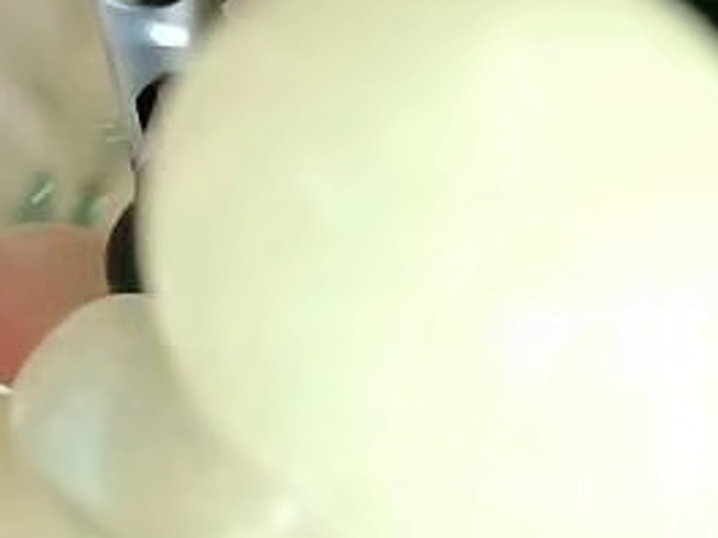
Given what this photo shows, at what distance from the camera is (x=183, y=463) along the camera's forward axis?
0.244ft

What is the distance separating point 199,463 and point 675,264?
4.5cm

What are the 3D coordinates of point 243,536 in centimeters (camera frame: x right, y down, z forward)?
(-1.0, 2.4, 7.3)

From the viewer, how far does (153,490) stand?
75 mm

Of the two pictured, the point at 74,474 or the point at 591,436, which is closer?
the point at 591,436

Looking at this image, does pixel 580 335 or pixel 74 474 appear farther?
pixel 74 474

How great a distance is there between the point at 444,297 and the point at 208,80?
21 millimetres

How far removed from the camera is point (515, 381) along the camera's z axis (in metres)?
0.05

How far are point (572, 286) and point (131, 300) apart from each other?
0.05 meters

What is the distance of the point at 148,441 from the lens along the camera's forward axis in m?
0.07

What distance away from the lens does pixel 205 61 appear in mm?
58

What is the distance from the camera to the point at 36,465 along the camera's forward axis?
0.08 m

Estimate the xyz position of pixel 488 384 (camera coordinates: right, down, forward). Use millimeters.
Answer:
(8, 7, 50)

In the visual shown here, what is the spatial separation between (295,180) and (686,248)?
0.02 metres

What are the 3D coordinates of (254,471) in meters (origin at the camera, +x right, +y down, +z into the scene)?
(-0.009, 0.017, 0.071)

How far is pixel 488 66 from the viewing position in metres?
0.05

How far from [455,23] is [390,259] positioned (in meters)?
0.01

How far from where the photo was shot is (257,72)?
0.177 feet

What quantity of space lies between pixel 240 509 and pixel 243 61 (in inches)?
1.52

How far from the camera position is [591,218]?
0.05 metres

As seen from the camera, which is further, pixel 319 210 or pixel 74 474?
pixel 74 474
